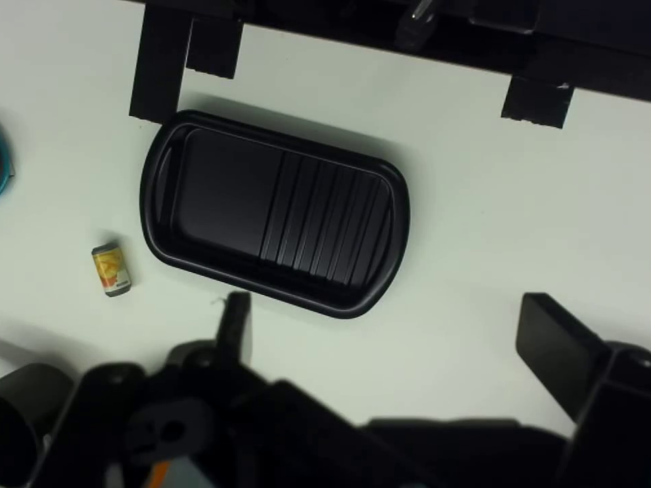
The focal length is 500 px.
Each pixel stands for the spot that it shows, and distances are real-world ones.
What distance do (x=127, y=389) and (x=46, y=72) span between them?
0.497 m

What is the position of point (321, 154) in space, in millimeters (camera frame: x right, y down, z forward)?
(-4, -80, 442)

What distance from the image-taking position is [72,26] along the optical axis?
18.46 inches

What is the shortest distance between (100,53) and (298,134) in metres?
0.212

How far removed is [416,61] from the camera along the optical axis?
43.1 cm

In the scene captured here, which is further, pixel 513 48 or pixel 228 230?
pixel 228 230

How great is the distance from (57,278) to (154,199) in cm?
17.4

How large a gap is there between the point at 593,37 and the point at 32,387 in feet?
2.029

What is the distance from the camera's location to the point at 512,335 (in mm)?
477

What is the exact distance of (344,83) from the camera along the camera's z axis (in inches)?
17.45

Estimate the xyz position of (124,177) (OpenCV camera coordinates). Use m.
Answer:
(-0.207, -0.069, 0.498)

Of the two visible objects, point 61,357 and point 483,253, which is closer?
point 483,253

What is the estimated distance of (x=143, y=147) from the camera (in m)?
0.487

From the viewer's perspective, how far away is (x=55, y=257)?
534 mm

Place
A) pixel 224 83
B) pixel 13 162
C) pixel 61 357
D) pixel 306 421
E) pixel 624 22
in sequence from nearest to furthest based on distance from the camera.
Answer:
1. pixel 306 421
2. pixel 624 22
3. pixel 224 83
4. pixel 13 162
5. pixel 61 357

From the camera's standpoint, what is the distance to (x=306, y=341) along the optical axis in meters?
0.511

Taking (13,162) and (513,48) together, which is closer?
(513,48)

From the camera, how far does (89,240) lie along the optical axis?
52.2cm

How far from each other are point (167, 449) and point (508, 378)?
43.7 centimetres

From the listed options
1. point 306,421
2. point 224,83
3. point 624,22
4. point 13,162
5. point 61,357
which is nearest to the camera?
point 306,421

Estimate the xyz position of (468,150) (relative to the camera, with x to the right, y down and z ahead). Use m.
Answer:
(0.123, -0.081, 0.442)

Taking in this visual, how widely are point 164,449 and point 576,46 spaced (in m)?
0.432

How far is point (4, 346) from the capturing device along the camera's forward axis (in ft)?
1.884
